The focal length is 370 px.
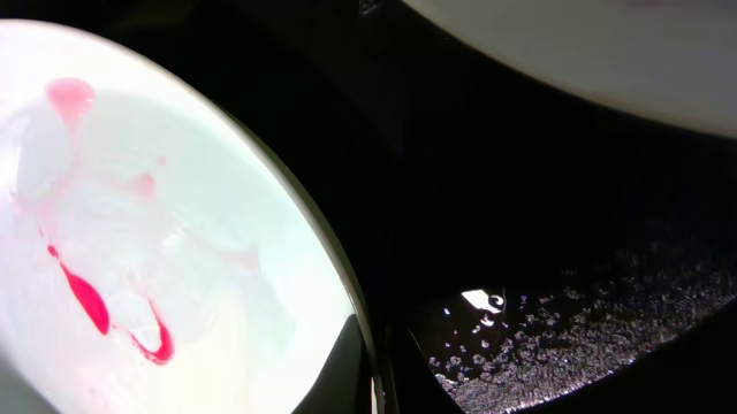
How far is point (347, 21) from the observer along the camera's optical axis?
7.9 centimetres

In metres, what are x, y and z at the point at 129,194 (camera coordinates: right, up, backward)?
(-0.069, 0.003, -0.108)

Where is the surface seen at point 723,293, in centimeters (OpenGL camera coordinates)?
(7.4, -1.8, -7.7)

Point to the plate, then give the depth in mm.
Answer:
(151, 240), 111 mm

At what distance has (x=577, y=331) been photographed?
0.091m

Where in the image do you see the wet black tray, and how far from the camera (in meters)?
(541,276), 0.088 meters

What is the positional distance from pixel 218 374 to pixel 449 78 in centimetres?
11.2

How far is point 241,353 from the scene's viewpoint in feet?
0.375

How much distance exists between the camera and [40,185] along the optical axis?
0.374 feet

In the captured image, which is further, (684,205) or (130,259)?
(130,259)

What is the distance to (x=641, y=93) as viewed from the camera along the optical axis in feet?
0.222

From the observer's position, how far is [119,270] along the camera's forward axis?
0.386 feet

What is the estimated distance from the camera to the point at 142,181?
0.105 m

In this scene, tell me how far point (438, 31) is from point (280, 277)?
0.072 m

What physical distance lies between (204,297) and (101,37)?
0.248ft

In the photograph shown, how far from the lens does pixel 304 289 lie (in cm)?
10.1

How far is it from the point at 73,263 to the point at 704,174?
0.558 ft

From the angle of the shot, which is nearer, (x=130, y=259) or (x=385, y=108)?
(x=385, y=108)

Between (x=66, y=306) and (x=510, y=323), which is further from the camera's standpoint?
(x=66, y=306)
